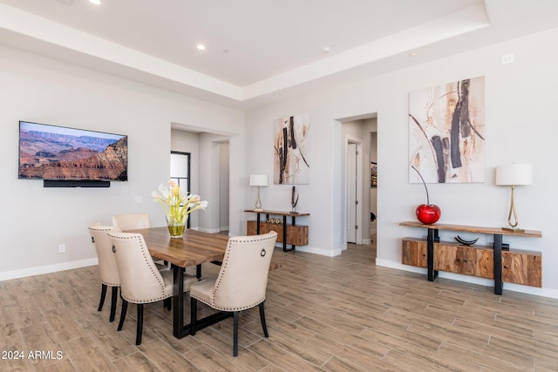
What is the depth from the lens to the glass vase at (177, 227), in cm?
315.0
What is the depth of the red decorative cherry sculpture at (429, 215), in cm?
402.0
